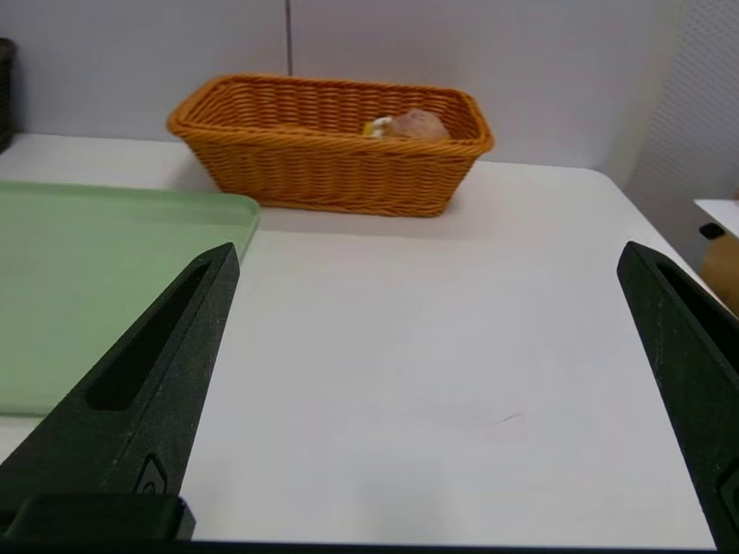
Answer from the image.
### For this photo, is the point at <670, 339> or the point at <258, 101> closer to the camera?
The point at <670, 339>

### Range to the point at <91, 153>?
59.6 centimetres

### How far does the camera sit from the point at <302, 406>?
29.2 centimetres

